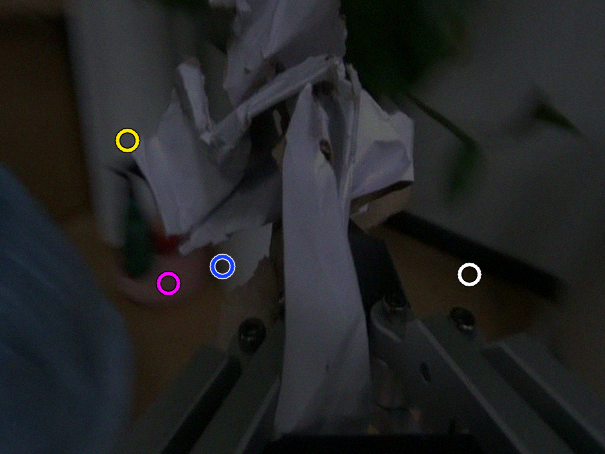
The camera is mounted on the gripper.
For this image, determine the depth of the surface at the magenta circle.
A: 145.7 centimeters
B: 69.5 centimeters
B
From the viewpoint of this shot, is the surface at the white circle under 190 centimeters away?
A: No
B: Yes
B
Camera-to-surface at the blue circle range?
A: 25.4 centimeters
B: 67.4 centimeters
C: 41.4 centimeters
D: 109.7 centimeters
B
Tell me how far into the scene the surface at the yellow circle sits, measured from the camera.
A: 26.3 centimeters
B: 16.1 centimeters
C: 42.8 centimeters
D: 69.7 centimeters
D
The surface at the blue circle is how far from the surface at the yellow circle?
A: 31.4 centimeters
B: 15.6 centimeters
A
